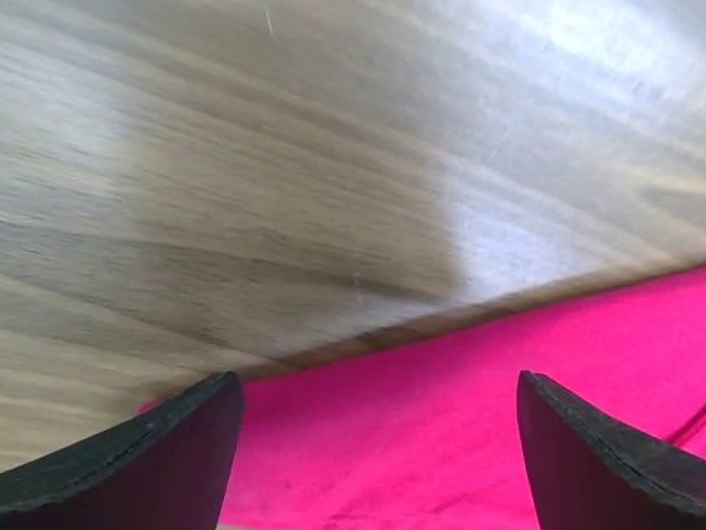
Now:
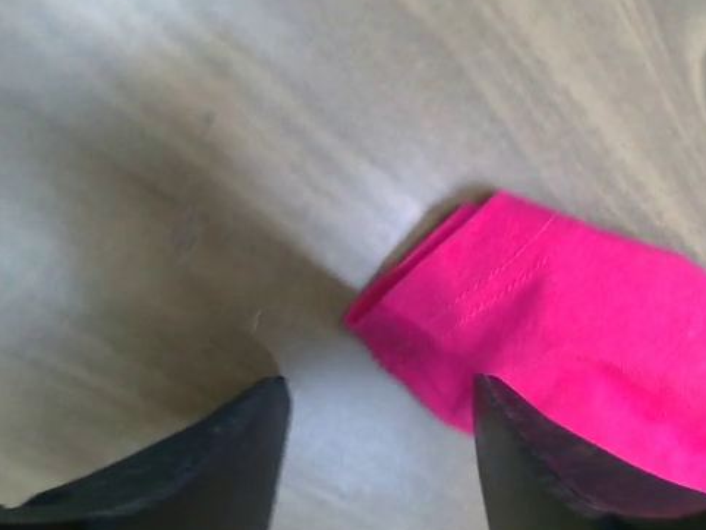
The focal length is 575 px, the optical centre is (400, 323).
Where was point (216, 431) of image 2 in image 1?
on the gripper
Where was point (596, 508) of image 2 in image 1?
on the gripper
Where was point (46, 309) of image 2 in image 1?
out of view
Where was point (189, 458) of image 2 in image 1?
on the gripper
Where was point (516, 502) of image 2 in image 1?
on the gripper
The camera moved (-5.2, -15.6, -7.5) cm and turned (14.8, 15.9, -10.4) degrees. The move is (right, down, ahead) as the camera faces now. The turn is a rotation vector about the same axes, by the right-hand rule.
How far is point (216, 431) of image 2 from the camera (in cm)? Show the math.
Same point in image 1: it moves with the camera, so can't triangulate
Estimated depth ≈ 10.3 cm
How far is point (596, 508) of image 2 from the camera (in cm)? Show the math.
Same point in image 1: it moves with the camera, so can't triangulate
Estimated depth ≈ 6.4 cm
